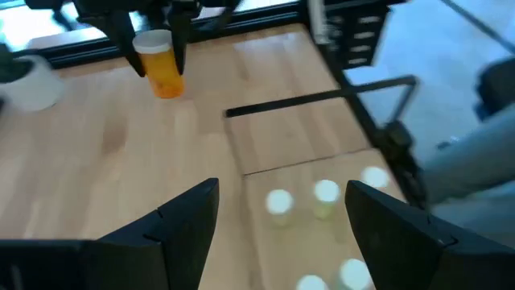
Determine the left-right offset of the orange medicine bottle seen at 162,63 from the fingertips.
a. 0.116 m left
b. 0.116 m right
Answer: a
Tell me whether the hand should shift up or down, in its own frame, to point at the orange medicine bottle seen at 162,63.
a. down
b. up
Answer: b
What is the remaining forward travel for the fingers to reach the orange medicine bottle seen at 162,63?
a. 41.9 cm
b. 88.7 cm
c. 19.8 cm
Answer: c
